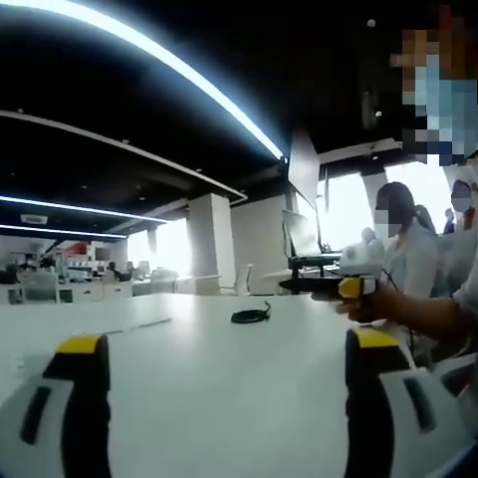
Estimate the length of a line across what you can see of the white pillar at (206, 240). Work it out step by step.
Real size ≈ 101.5 cm
Edges: (190, 242), (232, 239)
Size in pixels = √((232 - 190)² + (242 - 239)²) = 42 px
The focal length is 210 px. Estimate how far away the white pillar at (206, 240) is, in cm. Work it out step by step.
Depth = focal length · real size / size in pixels = 210 · 101.5 / 42 = 507.5 cm
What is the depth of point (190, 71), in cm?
144.0
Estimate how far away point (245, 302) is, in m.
0.806
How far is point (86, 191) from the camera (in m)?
3.872
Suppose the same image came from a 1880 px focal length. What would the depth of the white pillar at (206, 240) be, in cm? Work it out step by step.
Depth = focal length · real size / size in pixels = 1880 · 101.5 / 42 = 4543.3 cm
